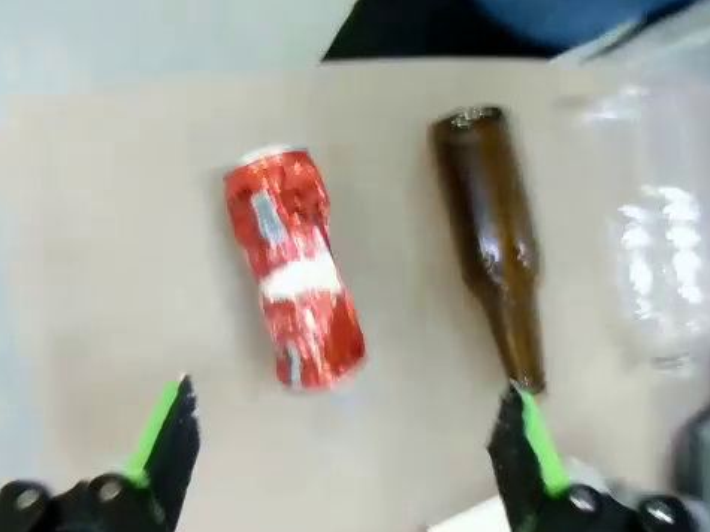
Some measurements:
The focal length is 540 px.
Operator: Guess how far the red can at (290, 271) is from the lens. [centimeters] Answer in a sentence.
Robot: It's 28.2 centimetres away.
Operator: Estimate the distance from the camera to the spot at (94, 73). [centimeters] Answer in a sentence.
Robot: The camera is 112.3 centimetres from the spot at (94, 73).
Operator: Please estimate how far the red can at (290, 271) lies from the spot at (630, 75). [centimeters] Tell me briefly.
Robot: approx 37.9 centimetres
Operator: ok so the spot at (344, 186) and the spot at (630, 75), which one is further away from the camera in this shot
Tell me briefly.
Robot: Farther: the spot at (630, 75)
Operator: The spot at (24, 54) — depth, in centimeters? Tell me briefly.
Robot: Estimated at 106.7 centimetres.
Operator: Need depth of the spot at (169, 293) from the camera. [centimeters] Tell me briefly.
Robot: About 30.8 centimetres.
Operator: What's the length of the vector from the spot at (102, 129) to the spot at (205, 109), in centimeters? Tell me briefly.
Robot: 6.5 centimetres
